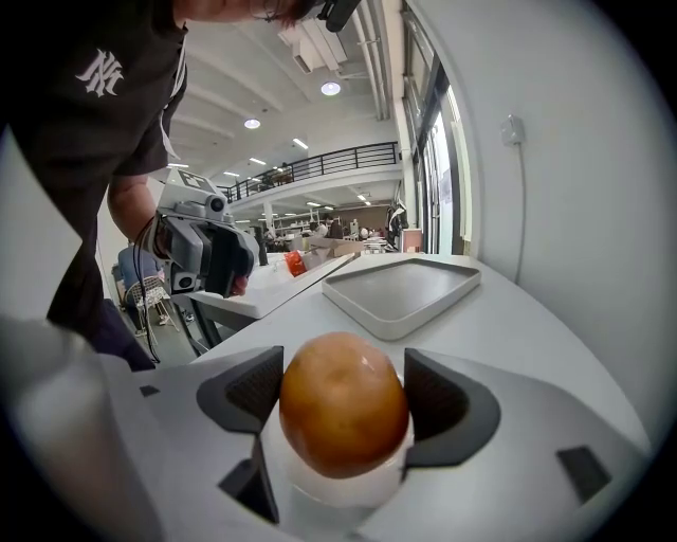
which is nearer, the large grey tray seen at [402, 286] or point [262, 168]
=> the large grey tray seen at [402, 286]
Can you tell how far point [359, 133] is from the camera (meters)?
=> approx. 3.86 meters
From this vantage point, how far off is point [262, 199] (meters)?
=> approx. 5.31 meters
